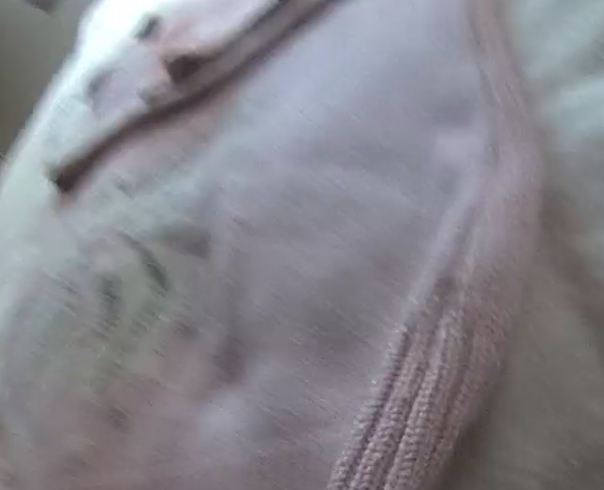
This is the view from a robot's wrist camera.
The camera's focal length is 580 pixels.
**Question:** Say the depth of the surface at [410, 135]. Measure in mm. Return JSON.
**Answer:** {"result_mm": 204}

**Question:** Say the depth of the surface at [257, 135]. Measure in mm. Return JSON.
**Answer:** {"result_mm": 306}

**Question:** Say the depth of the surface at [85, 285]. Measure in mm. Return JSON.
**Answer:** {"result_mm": 360}

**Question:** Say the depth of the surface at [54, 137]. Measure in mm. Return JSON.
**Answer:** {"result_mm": 689}

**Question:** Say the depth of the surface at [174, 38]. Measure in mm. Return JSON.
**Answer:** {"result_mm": 480}

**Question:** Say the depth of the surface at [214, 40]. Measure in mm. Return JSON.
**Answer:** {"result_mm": 406}

